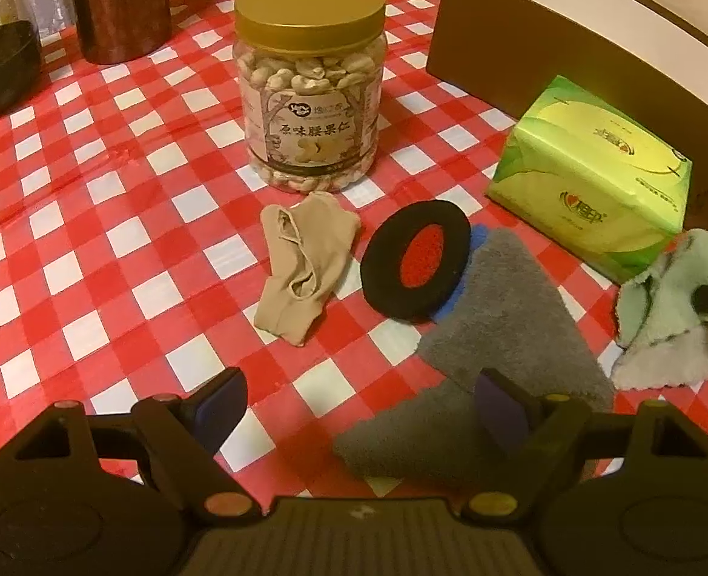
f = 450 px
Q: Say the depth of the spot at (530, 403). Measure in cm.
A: 10.0
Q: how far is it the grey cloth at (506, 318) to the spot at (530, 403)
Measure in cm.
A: 11.7
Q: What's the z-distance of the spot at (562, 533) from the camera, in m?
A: 0.053
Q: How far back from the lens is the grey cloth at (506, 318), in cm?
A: 21.2
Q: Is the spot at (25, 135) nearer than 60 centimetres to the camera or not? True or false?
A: True
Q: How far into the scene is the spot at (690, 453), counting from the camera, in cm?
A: 6.7
